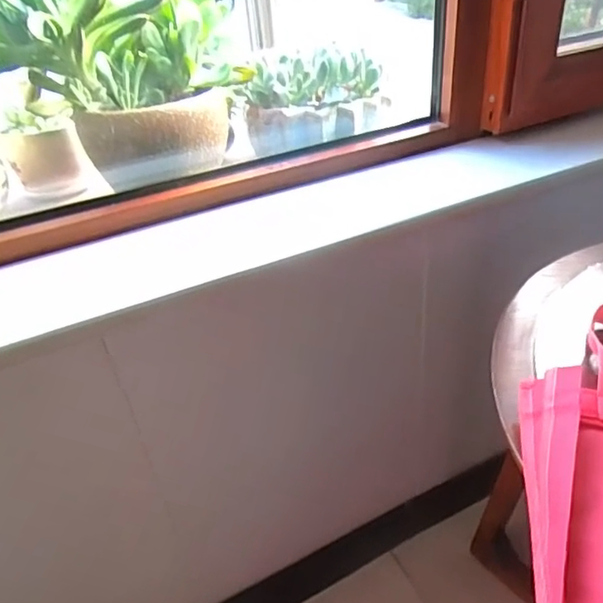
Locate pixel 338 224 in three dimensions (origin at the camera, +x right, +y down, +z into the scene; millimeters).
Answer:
(51, -106, 772)

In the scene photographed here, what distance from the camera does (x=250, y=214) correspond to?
2.388ft

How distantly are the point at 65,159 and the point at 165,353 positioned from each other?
0.370 m

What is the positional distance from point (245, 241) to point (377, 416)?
15.08 inches

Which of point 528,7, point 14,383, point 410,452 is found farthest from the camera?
point 410,452

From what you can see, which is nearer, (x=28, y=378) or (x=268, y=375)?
(x=28, y=378)

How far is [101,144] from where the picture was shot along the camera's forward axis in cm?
65.6

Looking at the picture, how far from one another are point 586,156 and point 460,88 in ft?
0.690

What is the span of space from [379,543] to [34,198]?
30.94 inches

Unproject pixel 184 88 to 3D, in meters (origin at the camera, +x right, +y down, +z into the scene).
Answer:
(-0.154, -0.279, 0.737)

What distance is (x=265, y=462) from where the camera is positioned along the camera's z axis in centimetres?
90.6

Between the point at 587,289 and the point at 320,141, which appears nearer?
the point at 587,289

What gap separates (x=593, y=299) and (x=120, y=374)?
0.536m

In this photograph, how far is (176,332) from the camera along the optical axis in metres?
0.653

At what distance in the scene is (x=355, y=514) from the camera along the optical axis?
988 mm

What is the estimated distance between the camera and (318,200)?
75.6cm

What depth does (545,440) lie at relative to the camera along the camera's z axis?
1.401ft

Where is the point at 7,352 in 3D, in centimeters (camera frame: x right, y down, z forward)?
(-25.6, 4.4, 50.5)

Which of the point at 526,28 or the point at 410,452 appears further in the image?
the point at 410,452

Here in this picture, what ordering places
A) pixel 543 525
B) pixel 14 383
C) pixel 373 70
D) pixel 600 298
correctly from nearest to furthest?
pixel 543 525 < pixel 14 383 < pixel 600 298 < pixel 373 70

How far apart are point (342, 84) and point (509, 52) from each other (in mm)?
226

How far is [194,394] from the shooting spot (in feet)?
2.516

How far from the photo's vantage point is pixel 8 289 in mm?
682
